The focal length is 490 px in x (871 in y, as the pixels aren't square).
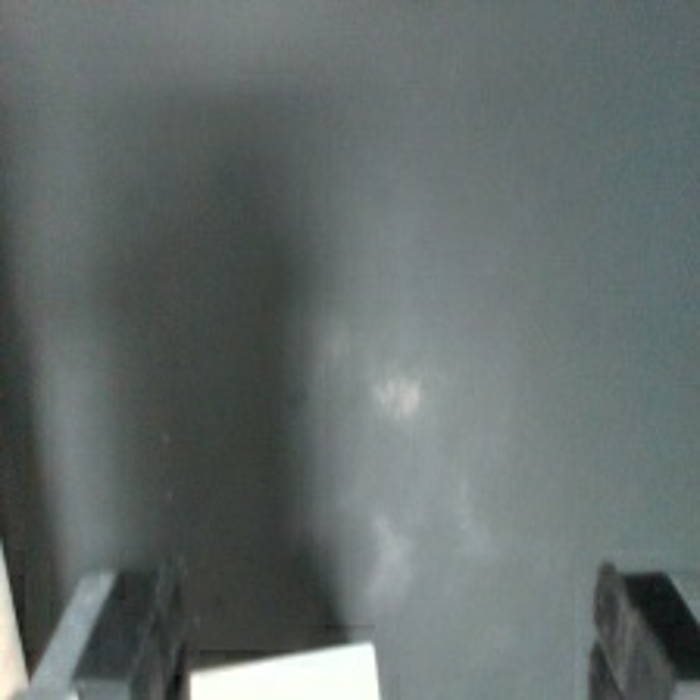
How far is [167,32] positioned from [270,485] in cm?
8.0

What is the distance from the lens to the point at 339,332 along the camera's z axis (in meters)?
0.146

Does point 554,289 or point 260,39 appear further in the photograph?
point 554,289

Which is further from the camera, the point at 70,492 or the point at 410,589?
the point at 410,589

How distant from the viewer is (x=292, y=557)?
16.7 centimetres

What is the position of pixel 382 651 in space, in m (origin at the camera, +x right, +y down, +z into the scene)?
(0.010, 0.064, 0.183)

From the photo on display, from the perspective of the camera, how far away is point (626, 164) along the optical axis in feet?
0.469

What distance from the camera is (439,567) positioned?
0.576 feet

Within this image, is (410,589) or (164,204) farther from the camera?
(410,589)

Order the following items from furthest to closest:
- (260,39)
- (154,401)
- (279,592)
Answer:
(279,592) > (154,401) > (260,39)

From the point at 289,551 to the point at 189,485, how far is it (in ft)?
0.114

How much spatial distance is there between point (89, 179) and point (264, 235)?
0.044m

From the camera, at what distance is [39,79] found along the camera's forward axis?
11.9 centimetres

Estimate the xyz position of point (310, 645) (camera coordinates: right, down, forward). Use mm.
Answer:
(-16, 61, 178)

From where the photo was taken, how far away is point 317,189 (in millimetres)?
134

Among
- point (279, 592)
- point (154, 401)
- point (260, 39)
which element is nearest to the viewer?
point (260, 39)

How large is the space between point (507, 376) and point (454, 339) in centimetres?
2.0

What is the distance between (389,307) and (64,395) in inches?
3.72

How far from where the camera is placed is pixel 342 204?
0.136 meters

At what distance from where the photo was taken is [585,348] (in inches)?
6.23

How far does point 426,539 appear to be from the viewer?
0.171 metres

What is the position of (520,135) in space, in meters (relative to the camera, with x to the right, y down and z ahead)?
(0.046, -0.033, 0.137)

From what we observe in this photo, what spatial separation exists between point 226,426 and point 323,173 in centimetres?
5.3
